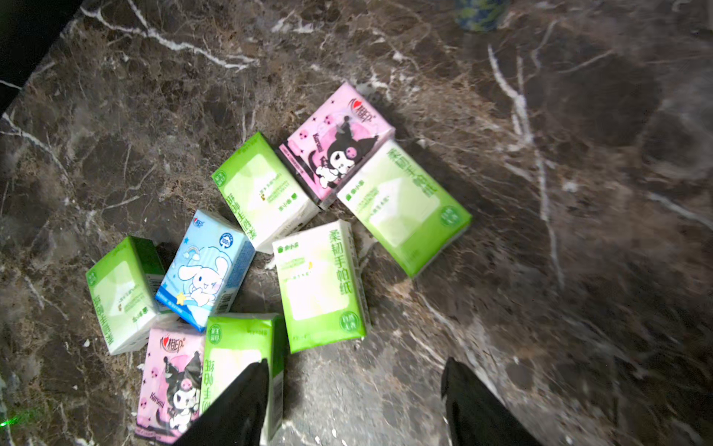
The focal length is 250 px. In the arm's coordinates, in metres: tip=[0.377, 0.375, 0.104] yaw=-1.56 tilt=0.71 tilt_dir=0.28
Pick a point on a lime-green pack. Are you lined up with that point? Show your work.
Lime-green pack: pixel (243, 338)
Where the gripper would land, going straight down: (381, 332)
Error right in the picture ≈ -0.091 m
Error up in the picture ≈ -0.004 m
Picture right, in the arm's axes = (cos(yaw), sin(yaw)) = (cos(-1.56), sin(-1.56)) = (0.011, -1.000)
Picture up, in the arm's axes = (-sin(yaw), cos(yaw)) = (1.000, 0.011)
Move = error right × picture right + error up × picture up = -0.091 × (0.011, -1.000) + (-0.004) × (1.000, 0.011) = (-0.005, 0.091) m
Target = tip + move = (0.377, 0.375) + (-0.005, 0.091) = (0.372, 0.466) m
Distance to move = √((-0.005)² + 0.091²) = 0.091 m
Lined up (within 0.02 m)? 0.091 ≥ 0.02, so no
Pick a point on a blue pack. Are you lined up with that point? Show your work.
Blue pack: pixel (204, 277)
Where the gripper would land, going straight down: (381, 332)
Error right in the picture ≈ -0.128 m
Error up in the picture ≈ 0.033 m
Picture right, in the arm's axes = (cos(yaw), sin(yaw)) = (cos(-1.56), sin(-1.56)) = (0.011, -1.000)
Picture up, in the arm's axes = (-sin(yaw), cos(yaw)) = (1.000, 0.011)
Move = error right × picture right + error up × picture up = -0.128 × (0.011, -1.000) + 0.033 × (1.000, 0.011) = (0.032, 0.128) m
Target = tip + move = (0.377, 0.375) + (0.032, 0.128) = (0.409, 0.503) m
Distance to move = √(0.032² + 0.128²) = 0.132 m
Lined up (within 0.02 m)? 0.132 ≥ 0.02, so no
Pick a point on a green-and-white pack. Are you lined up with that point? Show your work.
Green-and-white pack: pixel (402, 205)
Where the gripper would land, going straight down: (381, 332)
Error right in the picture ≈ 0.018 m
Error up in the picture ≈ 0.076 m
Picture right, in the arm's axes = (cos(yaw), sin(yaw)) = (cos(-1.56), sin(-1.56)) = (0.011, -1.000)
Picture up, in the arm's axes = (-sin(yaw), cos(yaw)) = (1.000, 0.011)
Move = error right × picture right + error up × picture up = 0.018 × (0.011, -1.000) + 0.076 × (1.000, 0.011) = (0.076, -0.017) m
Target = tip + move = (0.377, 0.375) + (0.076, -0.017) = (0.453, 0.358) m
Distance to move = √(0.076² + (-0.017)²) = 0.078 m
Lined up (within 0.02 m)? 0.078 ≥ 0.02, so no
